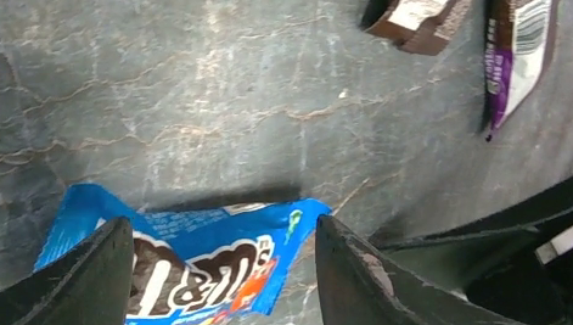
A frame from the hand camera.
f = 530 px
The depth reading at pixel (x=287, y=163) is 9.1 inches.
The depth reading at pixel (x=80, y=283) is 3.7 inches.
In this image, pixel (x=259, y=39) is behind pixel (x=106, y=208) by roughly 1.8 inches.
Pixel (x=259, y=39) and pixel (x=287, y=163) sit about 2.3 inches from each other.
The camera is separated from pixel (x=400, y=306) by 3.4 inches.
